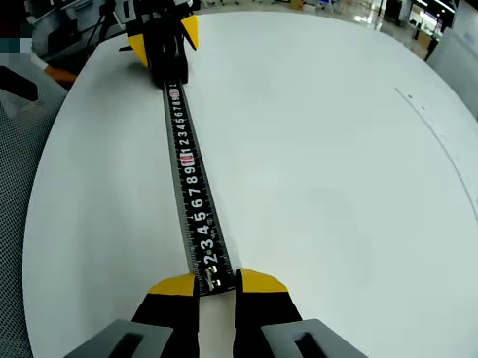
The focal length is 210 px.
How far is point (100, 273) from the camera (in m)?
0.13
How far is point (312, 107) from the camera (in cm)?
21.2
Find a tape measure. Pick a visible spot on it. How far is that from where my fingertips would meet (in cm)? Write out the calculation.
Where the fingertips would meet: at (225, 266), depth ≈ 12.5 cm
Tape measure: at (203, 241), depth ≈ 12.8 cm
Ahead = object depth − fingertip depth = 12.8 − 12.5 = 0.3 cm
Right of the fingertips ≈ -1.4 cm
Down from the fingertips ≈ -1.6 cm
Distance = √(ahead² + right² + down²) = √(0.3² + (-1.4)² + (-1.6)²) = 2.1 cm
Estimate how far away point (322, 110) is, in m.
0.21
